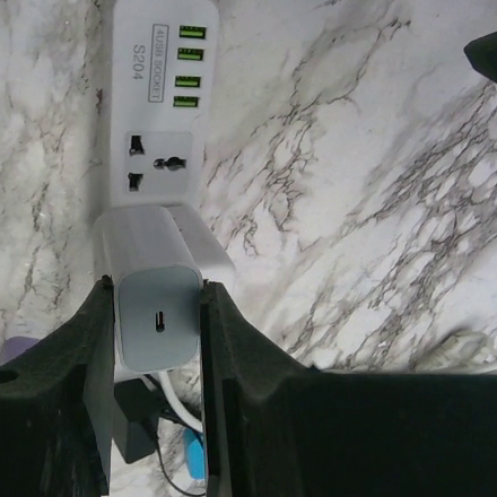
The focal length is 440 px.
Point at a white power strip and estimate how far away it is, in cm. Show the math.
Pixel: (162, 36)
Edge pixels: (103, 98), (209, 101)
Apparent span = √((209 − 103)² + (101 − 98)²) = 106 px
Physical span ≈ 5.1 cm
Depth = focal length × physical span / apparent span = 440 × 5.1 / 106 = 21.2 cm
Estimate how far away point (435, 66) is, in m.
0.279
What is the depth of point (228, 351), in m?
0.086
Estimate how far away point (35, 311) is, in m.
0.285
